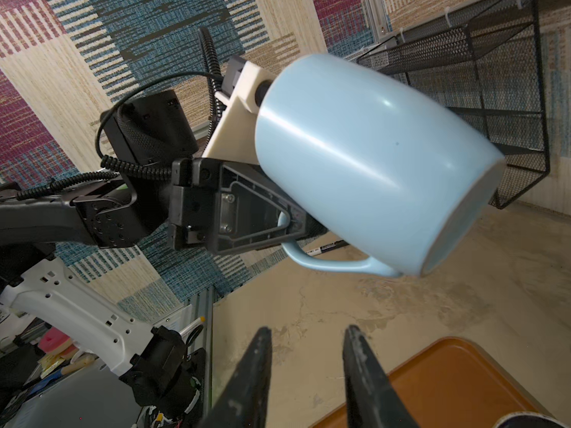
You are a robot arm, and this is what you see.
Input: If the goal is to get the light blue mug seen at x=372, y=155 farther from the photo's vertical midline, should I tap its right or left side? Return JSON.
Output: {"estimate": "left"}
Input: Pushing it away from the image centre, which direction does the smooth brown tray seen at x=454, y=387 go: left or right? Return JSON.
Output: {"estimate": "right"}
